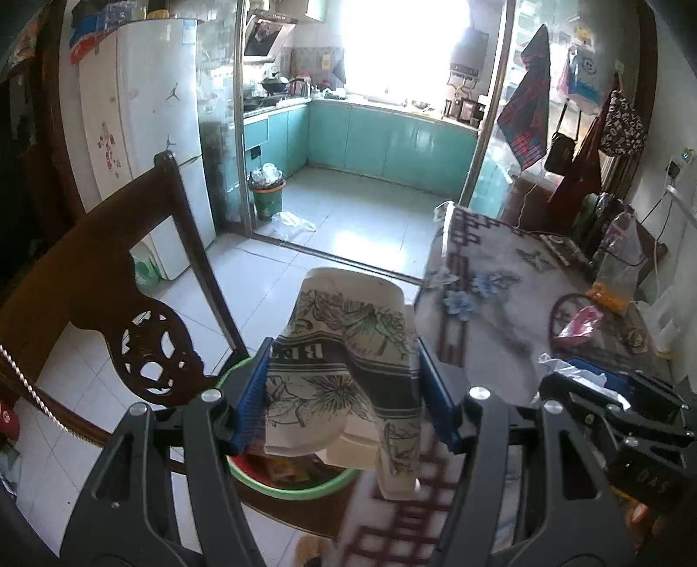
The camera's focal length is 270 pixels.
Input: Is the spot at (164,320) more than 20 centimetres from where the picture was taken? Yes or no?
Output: yes
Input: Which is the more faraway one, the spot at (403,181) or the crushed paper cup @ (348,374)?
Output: spot at (403,181)
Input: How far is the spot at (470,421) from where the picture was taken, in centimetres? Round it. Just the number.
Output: 6
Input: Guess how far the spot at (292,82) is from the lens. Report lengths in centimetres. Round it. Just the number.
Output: 209
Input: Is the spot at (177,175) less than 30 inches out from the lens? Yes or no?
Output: yes
